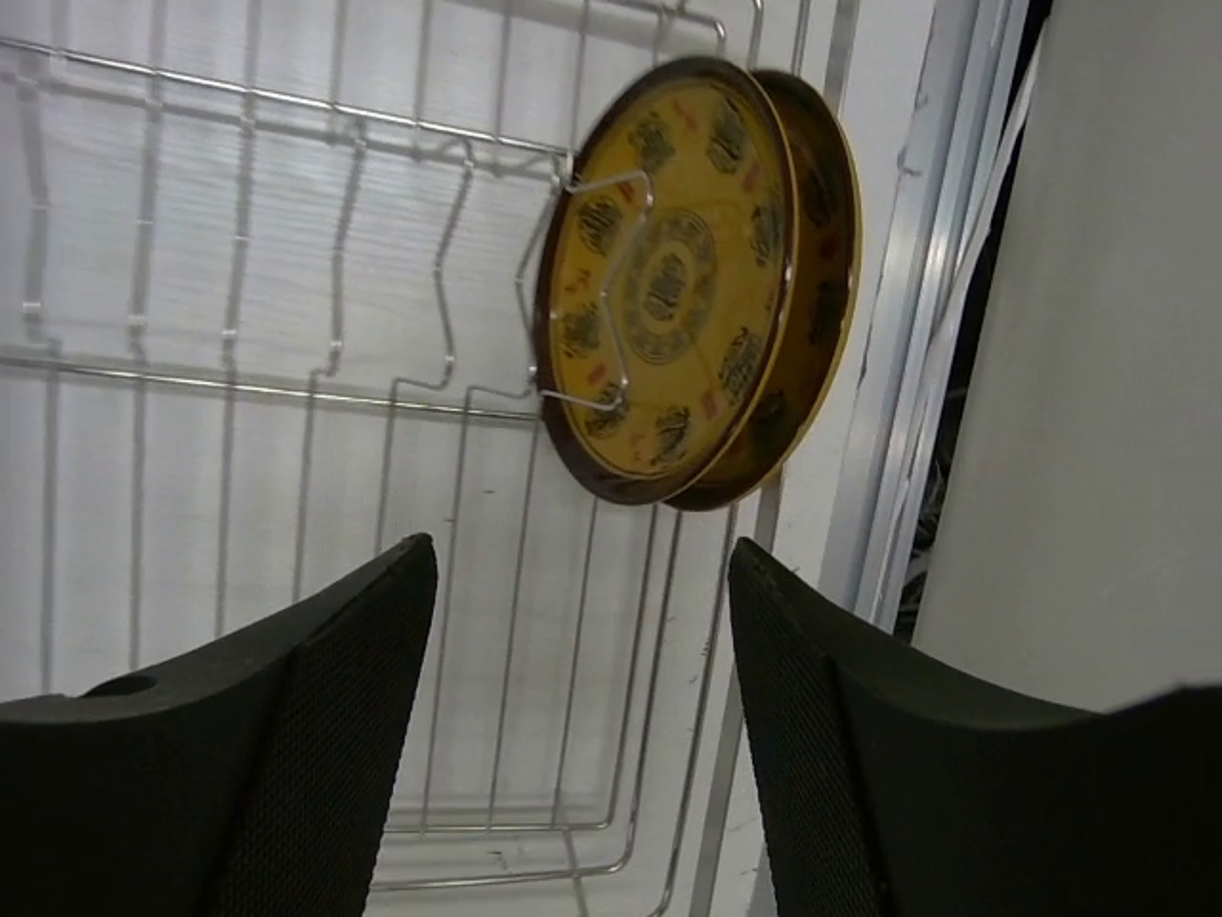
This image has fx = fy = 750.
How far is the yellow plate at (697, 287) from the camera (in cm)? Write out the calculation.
Actual size ≈ 14.6 cm
Edge pixels: (645, 501), (685, 60)
Apparent size = sqrt((685 - 645)^2 + (501 - 60)^2) = 443 px
Depth = focal length * actual size / apparent size = 750 * 14.6 / 443 = 24.7 cm
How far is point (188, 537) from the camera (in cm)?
31.4
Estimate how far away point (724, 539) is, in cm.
37.0
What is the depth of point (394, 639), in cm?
12.1
